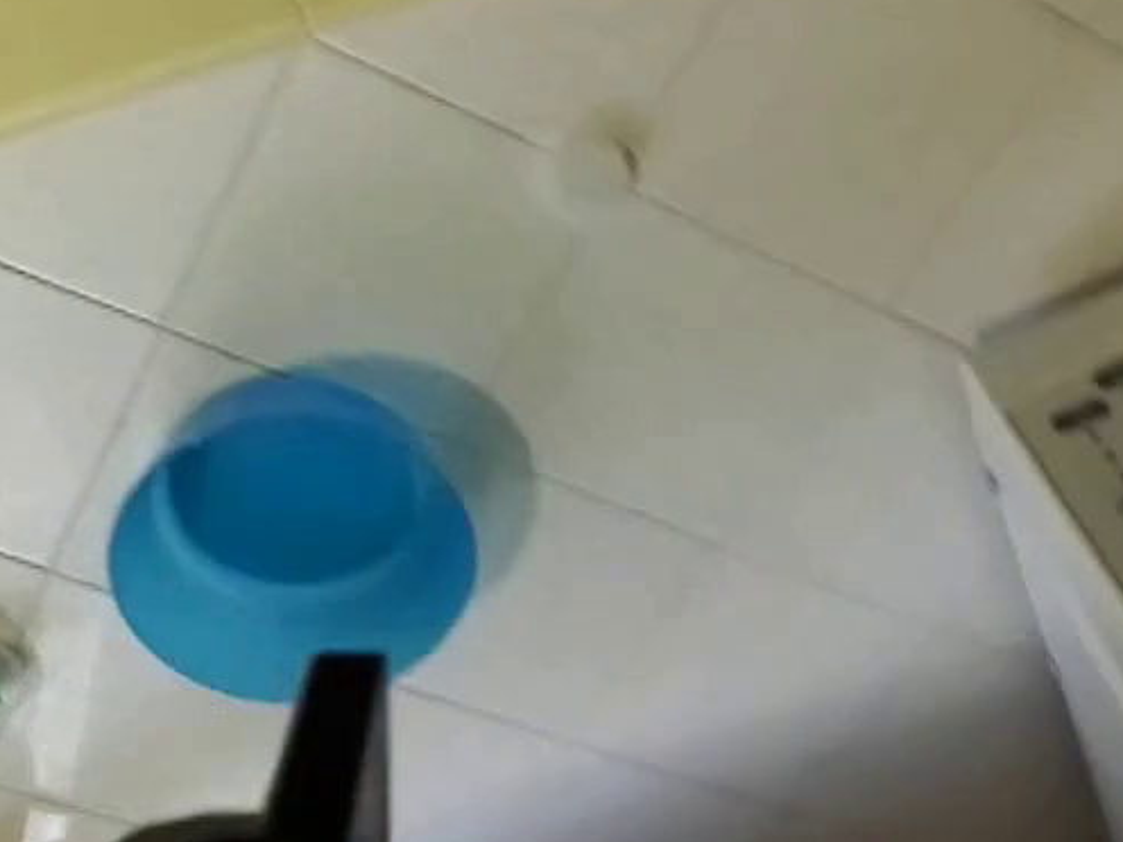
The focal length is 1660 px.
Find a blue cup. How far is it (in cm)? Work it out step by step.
Pixel: (293, 546)
Edge pixels: (198, 682), (399, 417)
Apparent span = sqrt((399 - 198)^2 + (682 - 417)^2) = 333 px
Physical span ≈ 11.9 cm
Depth = focal length * physical span / apparent span = 1660 * 11.9 / 333 = 59.3 cm
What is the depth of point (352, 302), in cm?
54.6
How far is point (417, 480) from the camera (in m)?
0.57
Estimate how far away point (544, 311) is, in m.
0.56
